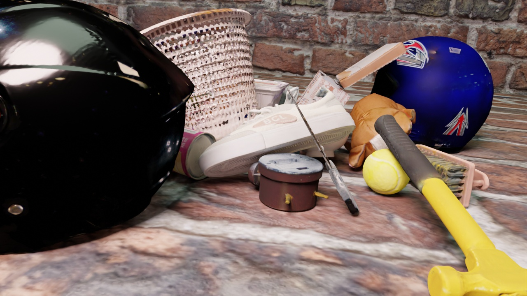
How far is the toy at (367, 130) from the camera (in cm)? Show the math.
Edges: (348, 159), (415, 113)
Actual size ≈ 14.8 cm
Apparent size = √((415 - 348)² + (159 - 113)²) = 81 px
Focal length ≈ 380 px
Distance from the camera = focal length × actual size / apparent size = 380 × 14.8 / 81 = 69.4 cm
